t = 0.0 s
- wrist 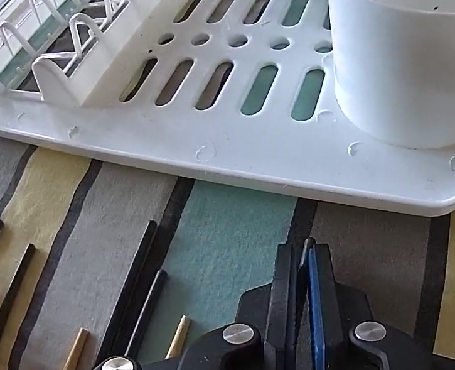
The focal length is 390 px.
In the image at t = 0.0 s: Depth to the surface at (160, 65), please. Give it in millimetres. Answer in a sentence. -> The surface at (160, 65) sits 196mm from the camera.
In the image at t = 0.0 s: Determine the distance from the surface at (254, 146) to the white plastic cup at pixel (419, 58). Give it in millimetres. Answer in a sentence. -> The real-world distance between the surface at (254, 146) and the white plastic cup at pixel (419, 58) is approximately 72mm.
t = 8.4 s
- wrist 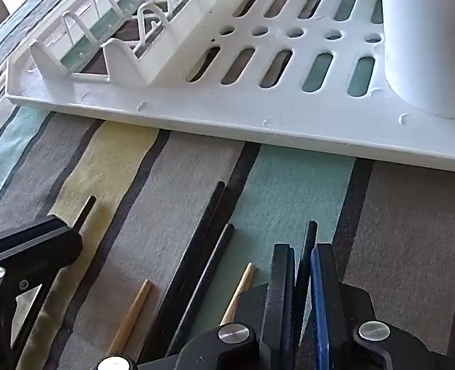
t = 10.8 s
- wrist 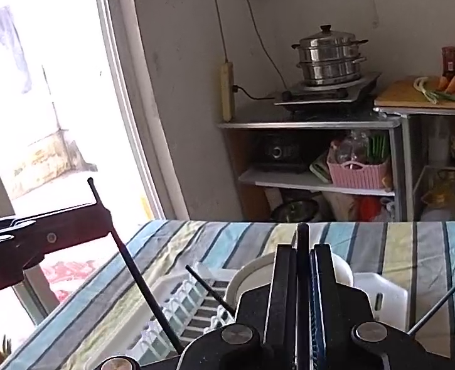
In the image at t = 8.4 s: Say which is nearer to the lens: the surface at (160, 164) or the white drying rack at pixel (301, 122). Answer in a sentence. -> Comparing the surface at (160, 164) and the white drying rack at pixel (301, 122), the smaller distance from the camera belongs to the white drying rack at pixel (301, 122).
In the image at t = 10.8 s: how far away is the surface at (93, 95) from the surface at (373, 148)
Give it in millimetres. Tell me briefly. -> Straight-line distance, the surface at (373, 148) to the surface at (93, 95): 2319mm.
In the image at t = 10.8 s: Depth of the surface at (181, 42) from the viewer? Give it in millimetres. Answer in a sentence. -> Looking through the camera, the surface at (181, 42) is about 1370mm away.
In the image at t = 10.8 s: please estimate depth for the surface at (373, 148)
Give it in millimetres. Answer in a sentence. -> The distance from the camera to the surface at (373, 148) is 1280mm.
